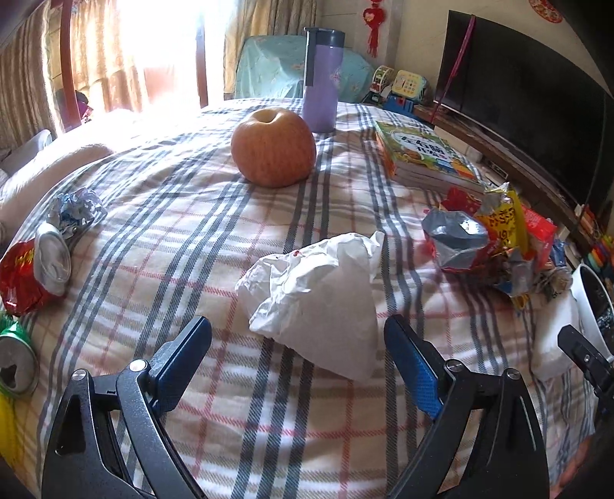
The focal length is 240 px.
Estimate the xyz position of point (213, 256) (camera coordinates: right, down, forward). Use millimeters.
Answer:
(-60, 3, 168)

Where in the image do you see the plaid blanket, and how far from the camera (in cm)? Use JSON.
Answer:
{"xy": [215, 245], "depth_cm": 17.6}

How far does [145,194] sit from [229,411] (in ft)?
0.753

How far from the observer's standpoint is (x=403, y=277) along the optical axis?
17.1 centimetres

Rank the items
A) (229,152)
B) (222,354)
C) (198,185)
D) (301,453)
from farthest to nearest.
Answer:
(229,152) → (198,185) → (222,354) → (301,453)

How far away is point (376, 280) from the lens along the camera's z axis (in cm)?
16.8

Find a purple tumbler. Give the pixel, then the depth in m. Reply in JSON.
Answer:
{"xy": [322, 84], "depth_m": 0.312}

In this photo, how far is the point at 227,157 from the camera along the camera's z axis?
0.916 ft

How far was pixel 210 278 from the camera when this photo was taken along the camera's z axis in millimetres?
155

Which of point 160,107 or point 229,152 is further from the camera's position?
point 160,107

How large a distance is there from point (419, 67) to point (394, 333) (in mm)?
1930

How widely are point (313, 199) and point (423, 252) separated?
11.8 centimetres

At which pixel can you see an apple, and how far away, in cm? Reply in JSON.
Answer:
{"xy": [273, 147], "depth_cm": 21.3}

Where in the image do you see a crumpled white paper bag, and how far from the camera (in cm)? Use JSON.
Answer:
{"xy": [319, 291], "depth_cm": 9.2}

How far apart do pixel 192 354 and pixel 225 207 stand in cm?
15.2

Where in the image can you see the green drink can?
[15,361]

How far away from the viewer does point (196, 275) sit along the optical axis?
0.155 metres

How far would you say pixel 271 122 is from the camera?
0.681 feet

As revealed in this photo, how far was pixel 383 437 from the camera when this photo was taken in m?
0.095

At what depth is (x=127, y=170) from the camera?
25.8 centimetres

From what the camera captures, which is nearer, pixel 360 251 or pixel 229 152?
pixel 360 251

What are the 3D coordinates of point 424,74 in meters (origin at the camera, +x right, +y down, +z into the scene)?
(0.923, -1.271, 1.146)
